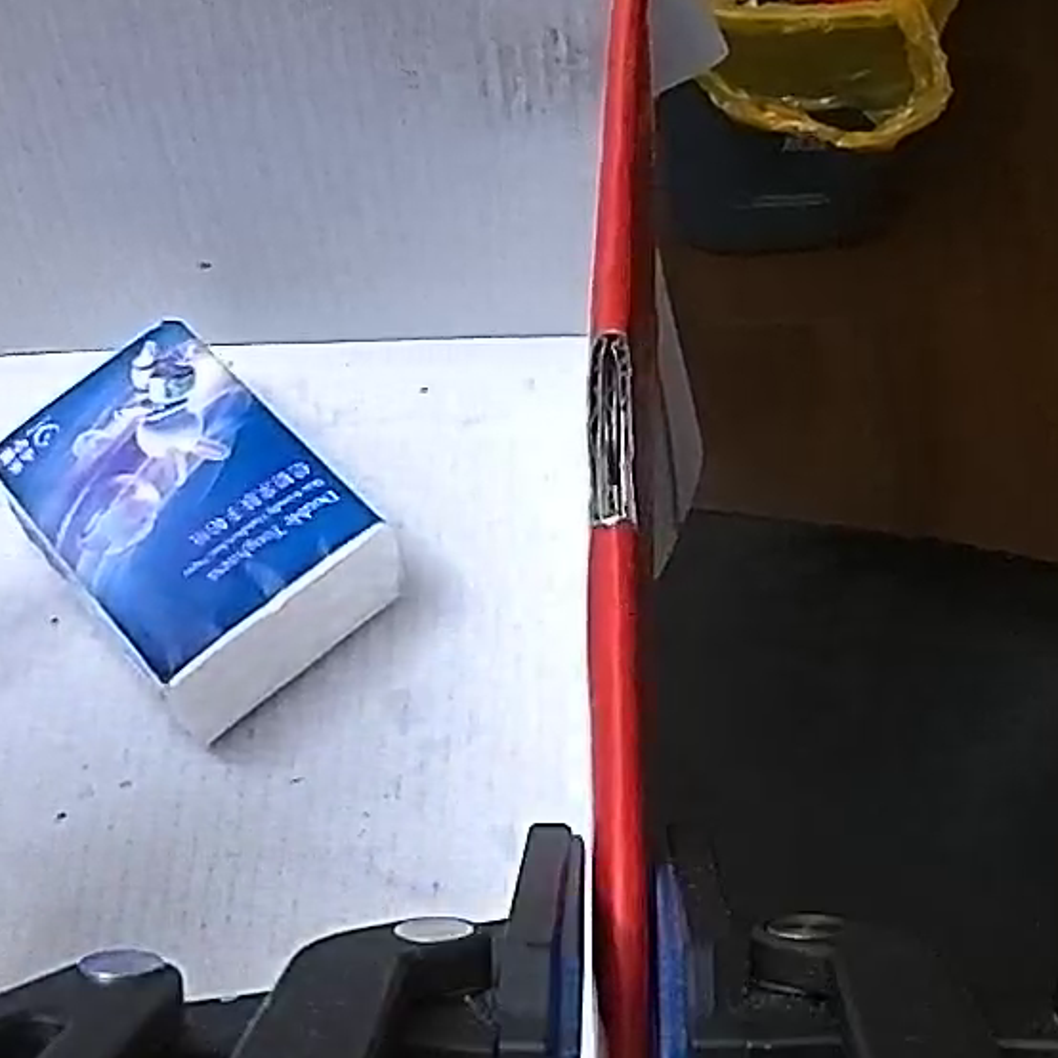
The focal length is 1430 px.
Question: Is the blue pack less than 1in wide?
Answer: No

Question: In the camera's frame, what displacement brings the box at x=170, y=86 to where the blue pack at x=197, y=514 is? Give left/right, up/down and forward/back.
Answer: Right: 0.3in; down: 3.3in; forward: 0.1in

